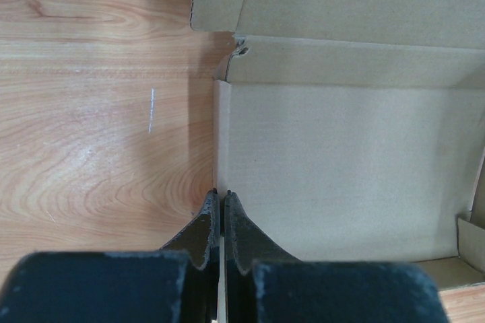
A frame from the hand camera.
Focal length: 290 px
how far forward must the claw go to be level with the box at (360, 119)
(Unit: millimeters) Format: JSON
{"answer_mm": 57}
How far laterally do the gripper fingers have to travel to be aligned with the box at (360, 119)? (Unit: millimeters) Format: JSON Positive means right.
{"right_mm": 86}
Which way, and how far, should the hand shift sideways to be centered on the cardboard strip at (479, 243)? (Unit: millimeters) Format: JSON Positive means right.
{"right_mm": 191}
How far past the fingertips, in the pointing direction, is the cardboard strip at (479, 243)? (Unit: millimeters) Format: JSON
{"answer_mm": 9}
